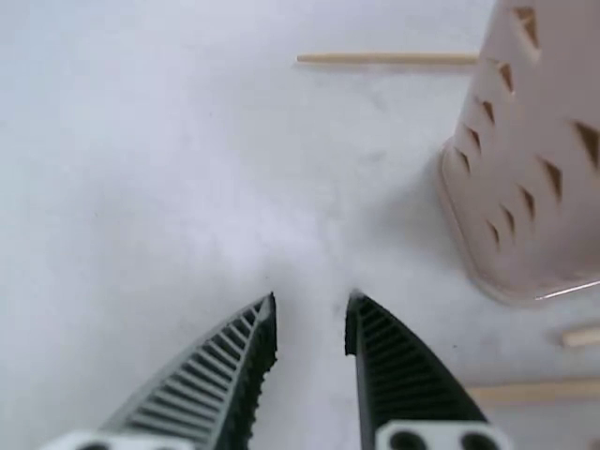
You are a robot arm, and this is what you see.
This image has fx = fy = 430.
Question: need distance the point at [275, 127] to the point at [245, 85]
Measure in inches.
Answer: 1.1 inches or so.

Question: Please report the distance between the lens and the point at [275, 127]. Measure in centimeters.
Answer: It's roughly 19.8 centimeters from the lens.

